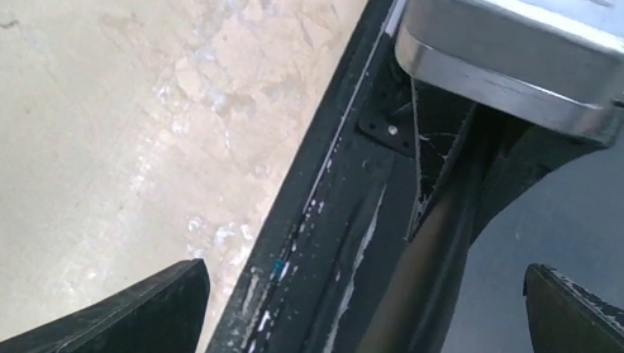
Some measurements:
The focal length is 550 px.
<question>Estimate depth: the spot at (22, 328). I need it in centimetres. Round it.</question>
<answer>42 centimetres</answer>
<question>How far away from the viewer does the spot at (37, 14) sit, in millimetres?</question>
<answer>490 millimetres</answer>
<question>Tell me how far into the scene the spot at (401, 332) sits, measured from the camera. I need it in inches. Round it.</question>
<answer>7 inches</answer>
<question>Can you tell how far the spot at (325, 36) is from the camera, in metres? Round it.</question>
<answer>0.58 metres</answer>
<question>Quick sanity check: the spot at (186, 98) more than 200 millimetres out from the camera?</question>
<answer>yes</answer>
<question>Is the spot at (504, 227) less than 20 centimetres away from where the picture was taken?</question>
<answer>no</answer>
